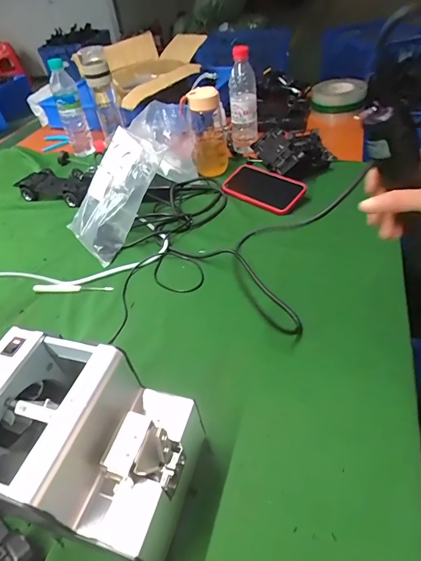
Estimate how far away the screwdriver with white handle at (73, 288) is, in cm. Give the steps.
Edge pixels: (32, 289), (113, 289)
Actual span ≈ 13.3 cm
Apparent span = 113 − 32 = 81 px
Focal length ≈ 360 px
Depth = focal length × actual span ÷ apparent span = 360 × 13.3 ÷ 81 = 59.1 cm
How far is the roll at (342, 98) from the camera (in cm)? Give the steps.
Edge pixels: (310, 96), (366, 94)
Actual span ≈ 15.8 cm
Apparent span = √((366 − 310)² + (96 − 94)²) = 56 px
Depth = focal length × actual span ÷ apparent span = 360 × 15.8 ÷ 56 = 101.6 cm
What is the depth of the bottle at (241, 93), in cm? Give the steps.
Edge pixels: (239, 44), (245, 156)
Actual span ≈ 26.2 cm
Apparent span = √((245 − 239)² + (156 − 44)²) = 112 px
Depth = focal length × actual span ÷ apparent span = 360 × 26.2 ÷ 112 = 84.2 cm
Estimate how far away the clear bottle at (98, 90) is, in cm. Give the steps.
Edge pixels: (83, 47), (111, 140)
Actual span ≈ 25.8 cm
Apparent span = √((111 − 83)² + (140 − 47)²) = 97 px
Depth = focal length × actual span ÷ apparent span = 360 × 25.8 ÷ 97 = 95.8 cm
